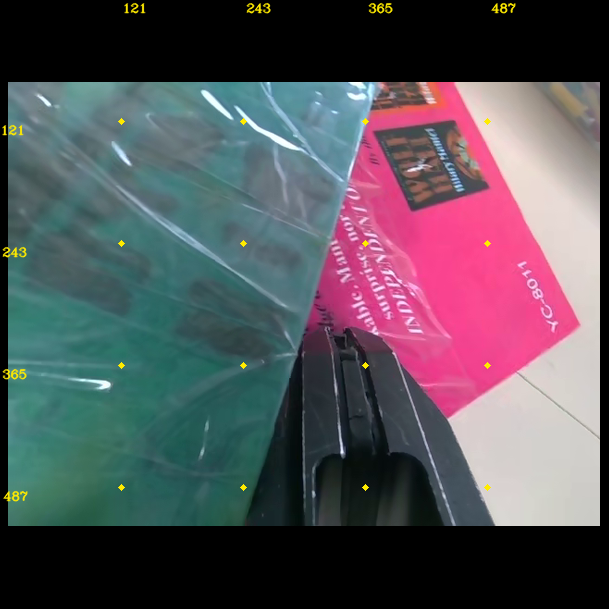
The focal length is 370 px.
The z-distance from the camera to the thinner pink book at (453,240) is 13 centimeters.
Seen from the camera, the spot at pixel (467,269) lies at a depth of 12 centimeters.
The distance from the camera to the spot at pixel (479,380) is 11 centimeters.
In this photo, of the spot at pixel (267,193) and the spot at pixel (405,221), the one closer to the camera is the spot at pixel (267,193).
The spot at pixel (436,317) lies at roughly 12 centimeters from the camera.
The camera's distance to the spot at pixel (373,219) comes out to 12 centimeters.
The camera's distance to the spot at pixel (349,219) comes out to 11 centimeters.
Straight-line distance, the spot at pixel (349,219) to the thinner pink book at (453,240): 4 centimeters.
